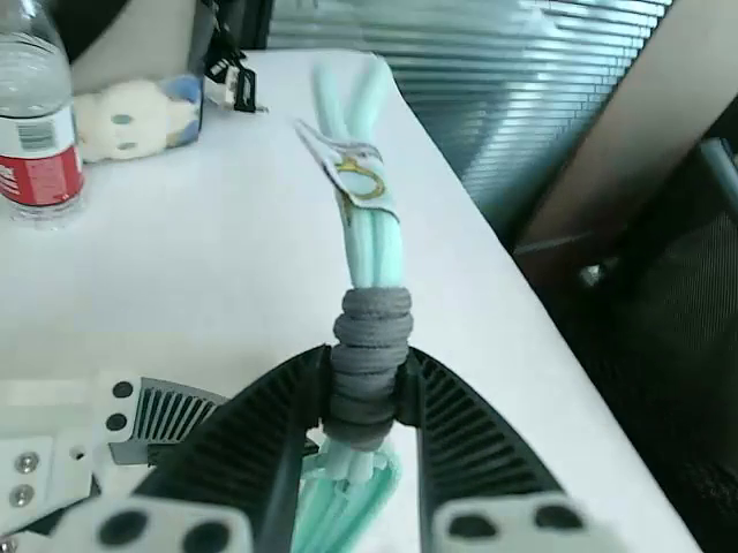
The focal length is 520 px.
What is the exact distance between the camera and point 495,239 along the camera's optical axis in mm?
617

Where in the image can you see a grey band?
[369, 340]

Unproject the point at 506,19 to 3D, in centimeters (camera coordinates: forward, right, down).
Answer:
(86.8, 21.1, -42.9)

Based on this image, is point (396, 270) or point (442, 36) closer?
point (396, 270)

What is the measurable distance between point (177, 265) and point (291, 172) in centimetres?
17.1

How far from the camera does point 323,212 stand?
1.792 ft

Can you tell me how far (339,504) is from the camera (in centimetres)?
15.3

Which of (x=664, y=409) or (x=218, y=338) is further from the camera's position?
(x=664, y=409)

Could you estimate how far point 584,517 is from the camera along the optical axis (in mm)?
79

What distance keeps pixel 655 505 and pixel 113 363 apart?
49.3cm

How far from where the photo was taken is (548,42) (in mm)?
955

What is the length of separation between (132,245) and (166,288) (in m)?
0.051

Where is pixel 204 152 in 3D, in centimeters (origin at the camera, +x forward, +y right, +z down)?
(53.4, -17.9, -12.7)

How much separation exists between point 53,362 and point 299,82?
434 millimetres

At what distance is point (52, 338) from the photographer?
0.382 m

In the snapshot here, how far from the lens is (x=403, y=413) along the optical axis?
4.87 inches

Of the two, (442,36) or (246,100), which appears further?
(442,36)

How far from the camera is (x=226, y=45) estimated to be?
0.494m
